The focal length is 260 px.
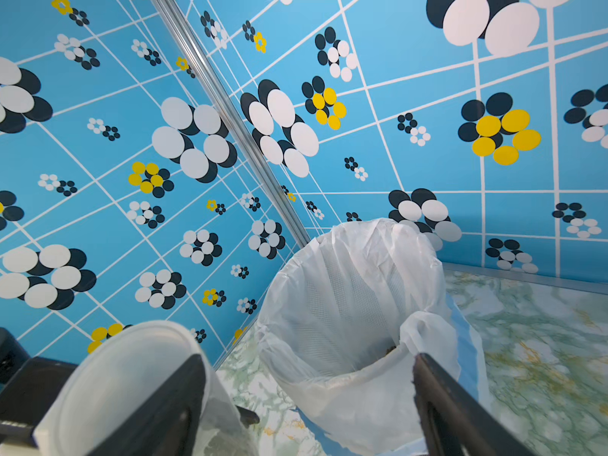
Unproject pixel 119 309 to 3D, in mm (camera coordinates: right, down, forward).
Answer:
(-445, 183, 613)

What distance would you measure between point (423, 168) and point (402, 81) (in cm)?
16.7

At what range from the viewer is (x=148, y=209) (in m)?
0.64

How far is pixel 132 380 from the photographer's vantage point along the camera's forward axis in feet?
0.34

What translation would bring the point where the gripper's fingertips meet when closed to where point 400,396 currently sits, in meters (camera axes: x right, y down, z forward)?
(0.085, 0.090, 0.133)

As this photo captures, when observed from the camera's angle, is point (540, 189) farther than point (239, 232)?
No

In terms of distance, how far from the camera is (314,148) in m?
0.67

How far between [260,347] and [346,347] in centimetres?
23.4

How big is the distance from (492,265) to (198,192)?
2.474ft

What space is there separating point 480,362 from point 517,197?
0.35 meters

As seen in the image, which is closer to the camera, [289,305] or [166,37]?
[289,305]

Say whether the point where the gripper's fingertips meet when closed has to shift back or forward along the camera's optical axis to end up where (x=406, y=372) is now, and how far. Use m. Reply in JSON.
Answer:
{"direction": "forward", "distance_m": 0.128}

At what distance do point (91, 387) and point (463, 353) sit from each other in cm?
25.5

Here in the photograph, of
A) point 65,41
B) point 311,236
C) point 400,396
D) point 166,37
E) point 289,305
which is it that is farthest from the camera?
point 311,236

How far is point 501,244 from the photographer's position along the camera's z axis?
52.9cm

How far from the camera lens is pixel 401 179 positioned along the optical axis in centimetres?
57.3

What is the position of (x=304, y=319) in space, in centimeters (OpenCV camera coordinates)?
(0.1, 13.6, 41.1)

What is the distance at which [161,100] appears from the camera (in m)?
0.65

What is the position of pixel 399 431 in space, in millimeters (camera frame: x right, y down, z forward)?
(80, 159, 217)

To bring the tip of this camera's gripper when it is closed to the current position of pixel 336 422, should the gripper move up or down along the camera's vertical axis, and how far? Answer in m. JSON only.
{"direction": "down", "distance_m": 0.131}

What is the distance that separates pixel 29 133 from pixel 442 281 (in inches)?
29.83

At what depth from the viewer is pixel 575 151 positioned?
1.187ft

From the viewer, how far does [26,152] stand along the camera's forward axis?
496 mm

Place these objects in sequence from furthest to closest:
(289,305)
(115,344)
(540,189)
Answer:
(540,189) > (289,305) > (115,344)

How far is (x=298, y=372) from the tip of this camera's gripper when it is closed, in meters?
0.19

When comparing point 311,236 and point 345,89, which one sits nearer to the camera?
point 345,89

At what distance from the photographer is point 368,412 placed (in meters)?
0.24
